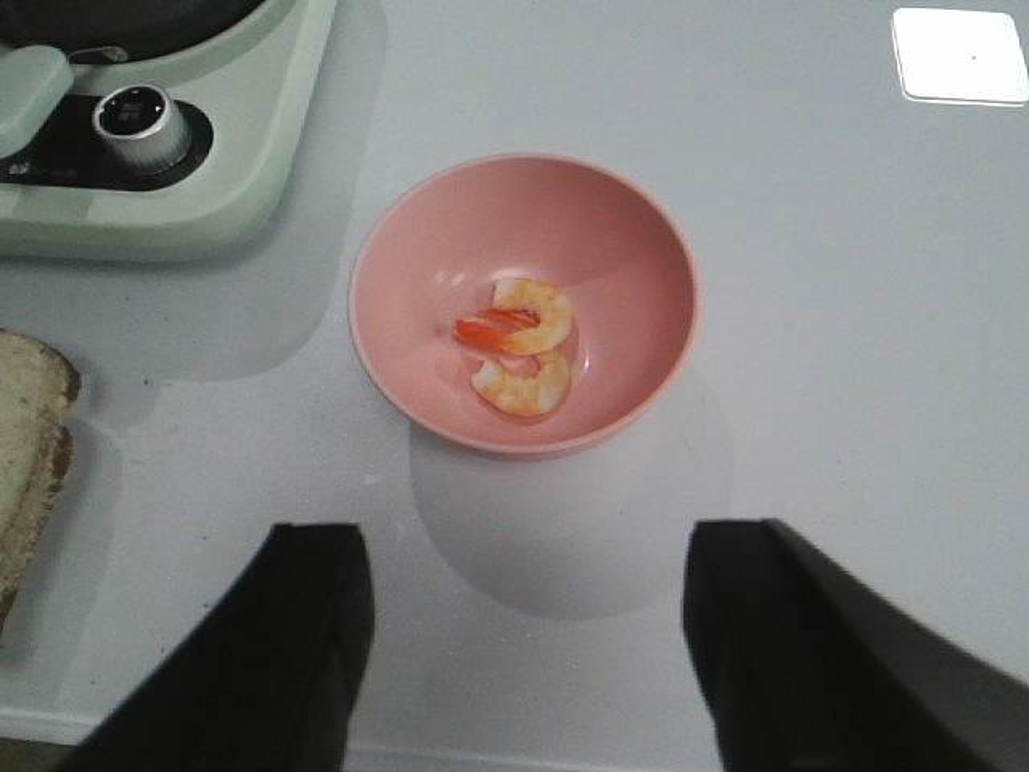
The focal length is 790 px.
(1) Width across the orange-pink shrimp at pixel (x=534, y=306), please.
Solution: ~4.1 cm
(2) what is distance of the orange-pink shrimp at pixel (x=534, y=306) to the camera
Solution: ~35.1 cm
(3) How far away does the pink bowl sit from the point where this was shot?
Solution: ~34.8 cm
